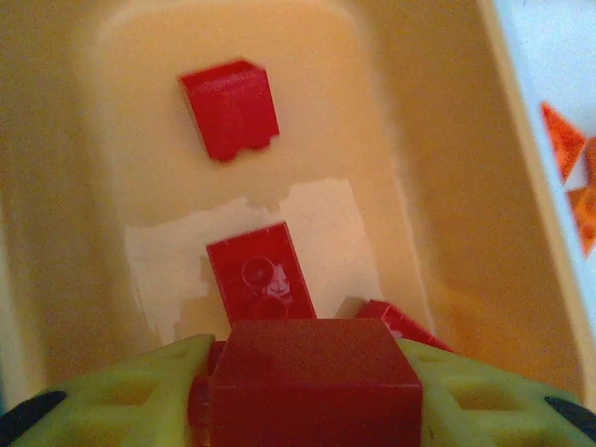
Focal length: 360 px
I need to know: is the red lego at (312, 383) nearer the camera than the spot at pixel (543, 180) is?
Yes.
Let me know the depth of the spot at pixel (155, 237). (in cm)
It's about 15.2 centimeters away.
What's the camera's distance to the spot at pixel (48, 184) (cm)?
The spot at pixel (48, 184) sits about 11.0 centimeters away.
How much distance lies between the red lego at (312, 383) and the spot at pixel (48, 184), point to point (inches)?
Straight line: 4.0 inches.
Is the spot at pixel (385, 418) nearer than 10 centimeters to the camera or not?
Yes.
